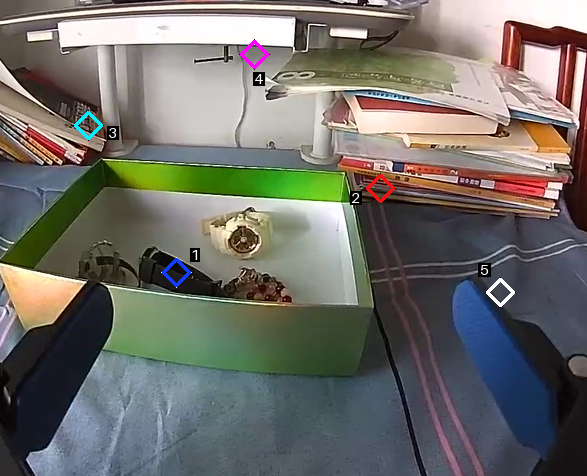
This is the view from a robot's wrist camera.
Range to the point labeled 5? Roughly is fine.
365 mm
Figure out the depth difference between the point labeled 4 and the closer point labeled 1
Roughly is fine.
269 mm
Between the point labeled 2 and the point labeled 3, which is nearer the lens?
The point labeled 2
